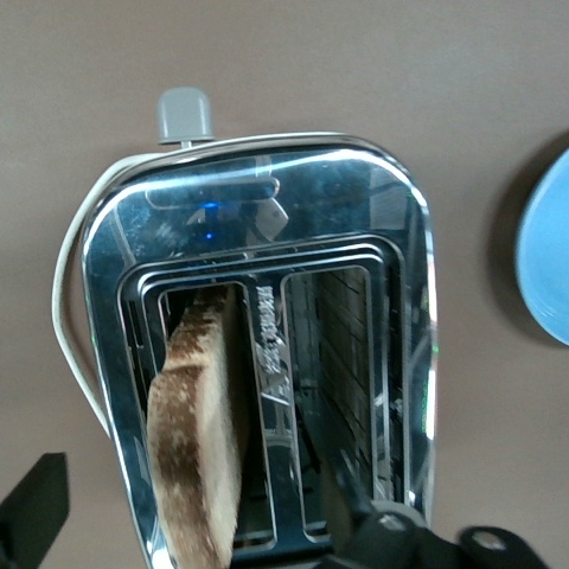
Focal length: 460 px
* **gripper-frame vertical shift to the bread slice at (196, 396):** up 2 centimeters
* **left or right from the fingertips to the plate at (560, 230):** right
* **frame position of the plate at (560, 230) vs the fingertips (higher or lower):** higher
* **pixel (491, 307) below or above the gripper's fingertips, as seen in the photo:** above
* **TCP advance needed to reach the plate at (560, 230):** 22 centimeters
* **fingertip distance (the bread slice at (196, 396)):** 2 centimeters
